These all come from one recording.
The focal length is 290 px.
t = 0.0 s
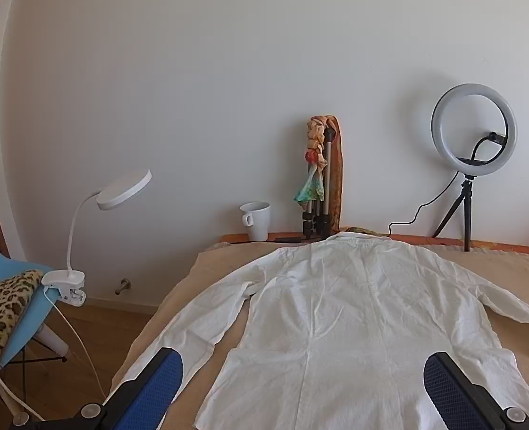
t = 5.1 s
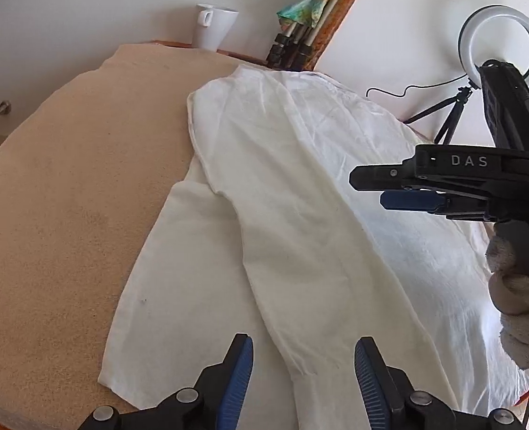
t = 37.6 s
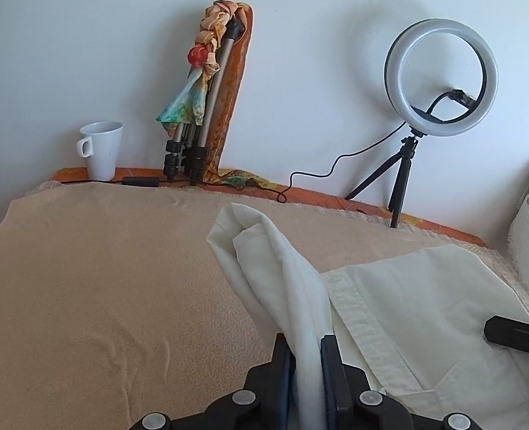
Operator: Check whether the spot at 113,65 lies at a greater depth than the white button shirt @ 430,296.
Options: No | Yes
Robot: Yes
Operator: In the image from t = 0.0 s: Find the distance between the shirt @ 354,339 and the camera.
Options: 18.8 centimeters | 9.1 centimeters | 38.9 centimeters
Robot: 38.9 centimeters
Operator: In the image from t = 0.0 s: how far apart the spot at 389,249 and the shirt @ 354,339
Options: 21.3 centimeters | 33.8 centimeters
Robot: 33.8 centimeters
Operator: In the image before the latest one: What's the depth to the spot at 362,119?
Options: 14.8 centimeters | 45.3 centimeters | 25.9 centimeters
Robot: 45.3 centimeters
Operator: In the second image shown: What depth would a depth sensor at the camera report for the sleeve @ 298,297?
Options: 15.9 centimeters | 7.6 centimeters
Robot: 15.9 centimeters
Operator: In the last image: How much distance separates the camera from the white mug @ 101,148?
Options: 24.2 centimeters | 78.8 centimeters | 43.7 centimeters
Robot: 43.7 centimeters
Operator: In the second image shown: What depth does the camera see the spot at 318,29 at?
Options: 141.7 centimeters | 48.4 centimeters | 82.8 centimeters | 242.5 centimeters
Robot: 48.4 centimeters
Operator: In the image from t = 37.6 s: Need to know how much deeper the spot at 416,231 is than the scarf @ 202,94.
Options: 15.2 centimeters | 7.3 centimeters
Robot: 15.2 centimeters
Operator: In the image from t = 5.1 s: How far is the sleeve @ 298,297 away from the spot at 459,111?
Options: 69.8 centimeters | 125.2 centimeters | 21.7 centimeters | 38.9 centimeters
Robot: 69.8 centimeters
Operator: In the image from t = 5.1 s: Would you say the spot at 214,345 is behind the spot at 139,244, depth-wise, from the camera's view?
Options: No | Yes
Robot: No
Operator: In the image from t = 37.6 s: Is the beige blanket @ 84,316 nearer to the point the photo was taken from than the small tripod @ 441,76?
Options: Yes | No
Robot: Yes
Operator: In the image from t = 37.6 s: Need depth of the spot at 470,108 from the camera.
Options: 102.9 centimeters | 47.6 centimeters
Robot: 47.6 centimeters
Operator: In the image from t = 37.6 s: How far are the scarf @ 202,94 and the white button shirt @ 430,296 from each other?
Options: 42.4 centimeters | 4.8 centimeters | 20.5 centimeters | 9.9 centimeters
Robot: 42.4 centimeters
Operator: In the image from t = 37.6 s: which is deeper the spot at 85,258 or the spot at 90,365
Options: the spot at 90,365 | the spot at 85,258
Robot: the spot at 85,258
